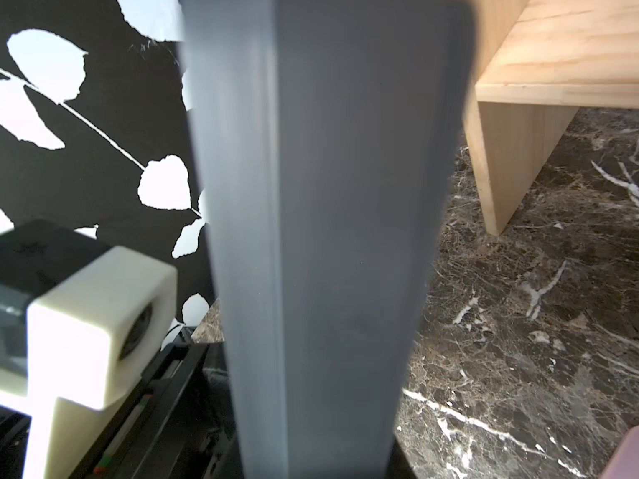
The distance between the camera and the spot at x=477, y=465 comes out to 2.7 inches.
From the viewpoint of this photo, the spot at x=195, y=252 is 22.8 inches away.
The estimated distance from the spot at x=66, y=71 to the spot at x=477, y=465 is 22.0 inches.
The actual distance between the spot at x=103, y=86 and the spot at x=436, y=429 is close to 23.8 inches.
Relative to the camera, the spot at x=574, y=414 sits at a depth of 10.1 inches.
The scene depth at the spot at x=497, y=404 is 11.3 inches.
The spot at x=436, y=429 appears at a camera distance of 11.9 inches.
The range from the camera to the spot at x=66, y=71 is 14.8 inches.
